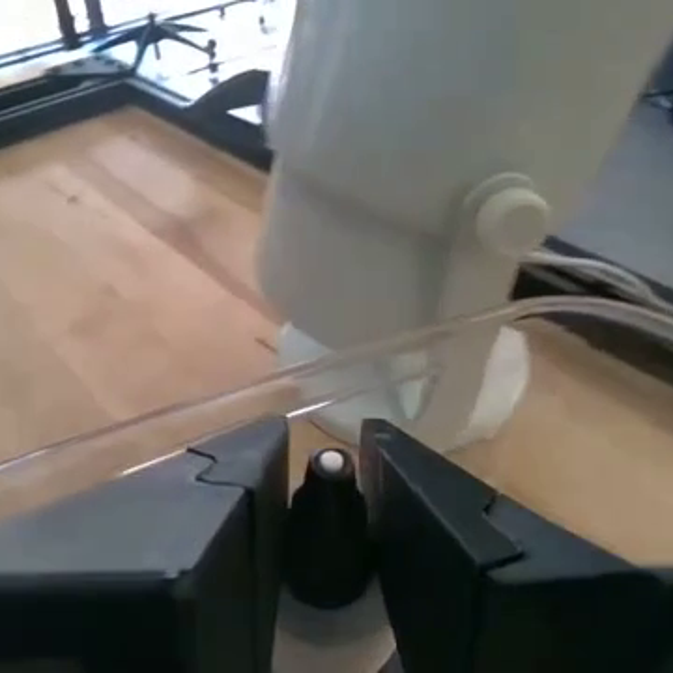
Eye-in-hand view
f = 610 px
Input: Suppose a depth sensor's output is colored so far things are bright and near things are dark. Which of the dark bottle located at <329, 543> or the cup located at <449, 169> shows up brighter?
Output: the cup
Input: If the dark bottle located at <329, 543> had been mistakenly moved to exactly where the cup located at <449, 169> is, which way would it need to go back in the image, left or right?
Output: left
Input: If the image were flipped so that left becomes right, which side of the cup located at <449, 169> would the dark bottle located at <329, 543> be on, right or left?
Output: right
